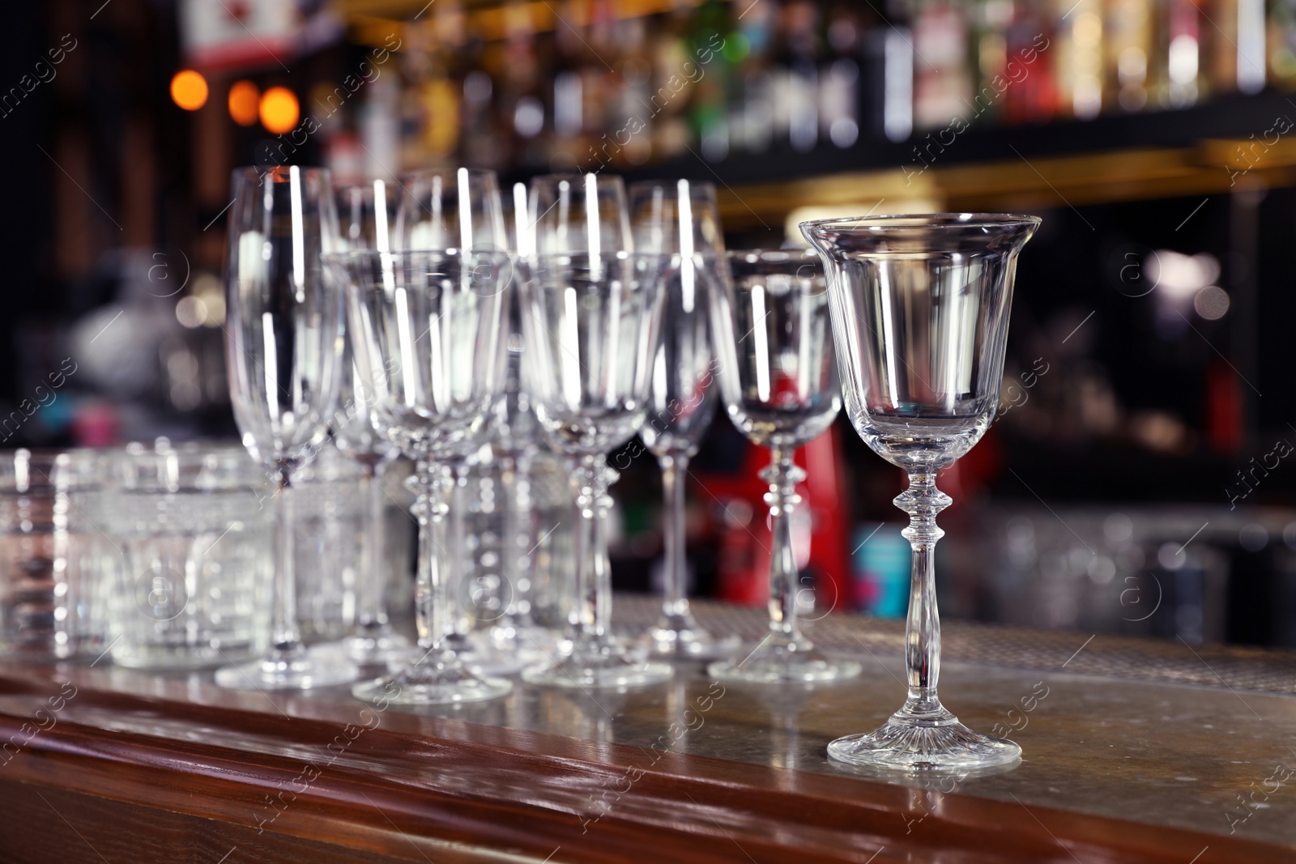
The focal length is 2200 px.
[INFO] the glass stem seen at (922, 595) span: 4 inches
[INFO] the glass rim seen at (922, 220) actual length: 3 inches
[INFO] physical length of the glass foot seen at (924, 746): 3 inches
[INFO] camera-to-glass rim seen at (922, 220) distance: 31 inches
